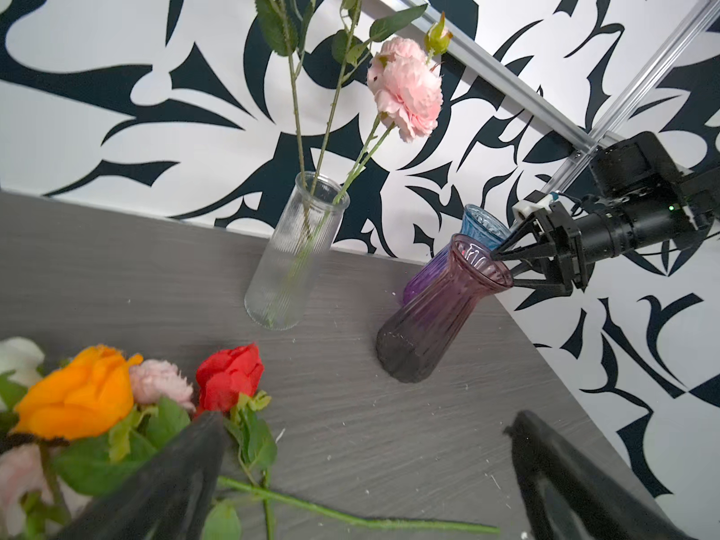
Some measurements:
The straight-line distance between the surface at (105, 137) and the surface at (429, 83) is 44.0 centimetres.
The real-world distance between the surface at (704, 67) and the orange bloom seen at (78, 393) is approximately 109.2 centimetres.
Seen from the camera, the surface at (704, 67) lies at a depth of 59.6 centimetres.
